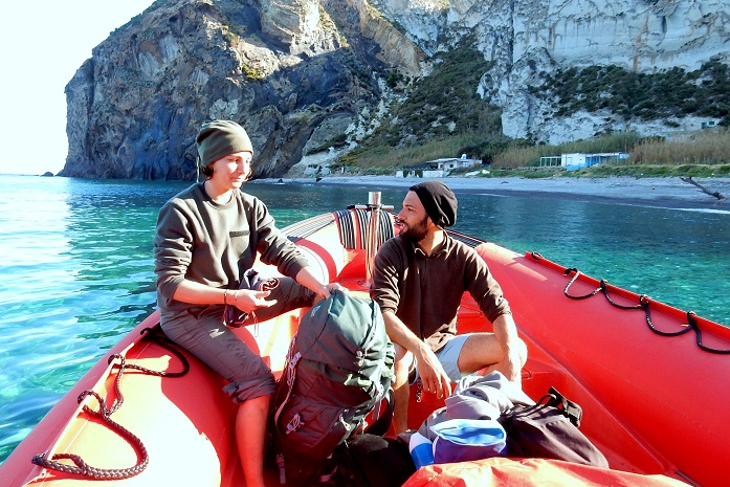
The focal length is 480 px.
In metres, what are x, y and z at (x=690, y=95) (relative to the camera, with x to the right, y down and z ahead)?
(22.30, -10.11, 32.76)

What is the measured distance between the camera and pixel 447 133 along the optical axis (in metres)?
50.9

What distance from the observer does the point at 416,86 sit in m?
62.2

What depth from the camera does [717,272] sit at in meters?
7.93

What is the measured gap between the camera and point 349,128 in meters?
56.0

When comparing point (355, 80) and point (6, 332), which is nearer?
point (6, 332)

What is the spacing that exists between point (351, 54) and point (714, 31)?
40895 mm

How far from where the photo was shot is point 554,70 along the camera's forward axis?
1623 inches

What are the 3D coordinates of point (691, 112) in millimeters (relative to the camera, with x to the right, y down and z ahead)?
(21947, -8790, 32134)

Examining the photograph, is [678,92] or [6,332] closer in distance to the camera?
[6,332]

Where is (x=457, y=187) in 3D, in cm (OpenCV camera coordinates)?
(603, -363, 3131)

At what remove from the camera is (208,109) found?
55.1 metres

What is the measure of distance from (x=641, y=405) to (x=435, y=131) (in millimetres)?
51836

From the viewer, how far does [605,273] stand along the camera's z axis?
7882 mm

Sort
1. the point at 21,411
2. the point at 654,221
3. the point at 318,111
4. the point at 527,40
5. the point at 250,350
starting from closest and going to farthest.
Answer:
the point at 250,350 → the point at 21,411 → the point at 654,221 → the point at 527,40 → the point at 318,111

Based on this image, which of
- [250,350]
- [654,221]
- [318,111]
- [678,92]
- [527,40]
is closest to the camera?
[250,350]

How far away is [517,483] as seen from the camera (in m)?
1.04

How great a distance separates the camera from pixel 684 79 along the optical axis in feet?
112

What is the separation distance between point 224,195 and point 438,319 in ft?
4.00

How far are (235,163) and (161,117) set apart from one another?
206 feet

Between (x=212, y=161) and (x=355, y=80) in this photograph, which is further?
(x=355, y=80)

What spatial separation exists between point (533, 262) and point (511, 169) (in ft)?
108

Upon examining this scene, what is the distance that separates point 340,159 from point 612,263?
4523cm
